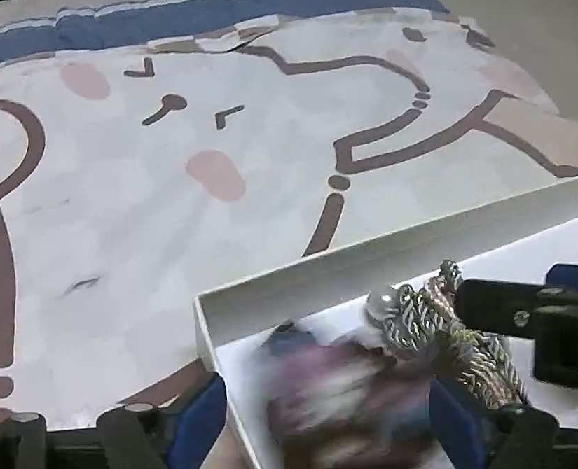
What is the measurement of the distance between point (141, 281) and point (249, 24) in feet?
0.850

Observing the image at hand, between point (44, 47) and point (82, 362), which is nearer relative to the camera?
point (82, 362)

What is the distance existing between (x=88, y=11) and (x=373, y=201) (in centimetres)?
32.3

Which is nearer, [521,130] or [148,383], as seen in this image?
[148,383]

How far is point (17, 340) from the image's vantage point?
23.1cm

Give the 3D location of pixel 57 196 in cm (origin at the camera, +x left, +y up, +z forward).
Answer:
(13.7, 2.4, 28.8)

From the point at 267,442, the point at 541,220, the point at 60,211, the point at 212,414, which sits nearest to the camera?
the point at 212,414

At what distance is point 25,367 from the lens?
22.4 cm

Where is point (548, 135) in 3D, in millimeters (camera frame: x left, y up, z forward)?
(-217, 86, 396)

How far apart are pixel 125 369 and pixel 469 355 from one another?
0.160 metres

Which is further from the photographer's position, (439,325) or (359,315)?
(359,315)

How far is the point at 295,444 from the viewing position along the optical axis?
22.3 centimetres

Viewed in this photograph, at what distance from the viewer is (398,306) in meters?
0.260

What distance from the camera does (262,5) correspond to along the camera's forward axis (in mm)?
468

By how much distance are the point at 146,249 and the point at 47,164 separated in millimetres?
91

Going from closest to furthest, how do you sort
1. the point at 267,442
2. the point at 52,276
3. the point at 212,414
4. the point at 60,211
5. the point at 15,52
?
1. the point at 212,414
2. the point at 267,442
3. the point at 52,276
4. the point at 60,211
5. the point at 15,52

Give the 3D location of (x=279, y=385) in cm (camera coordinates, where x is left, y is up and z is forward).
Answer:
(0.5, -7.1, 24.0)

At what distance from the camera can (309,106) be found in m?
0.375

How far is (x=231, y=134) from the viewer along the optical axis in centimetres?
34.4

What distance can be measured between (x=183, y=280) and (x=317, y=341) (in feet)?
0.253

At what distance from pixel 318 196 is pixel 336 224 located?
0.91 inches

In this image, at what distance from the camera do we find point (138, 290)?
0.262 metres

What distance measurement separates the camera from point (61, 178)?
0.970ft
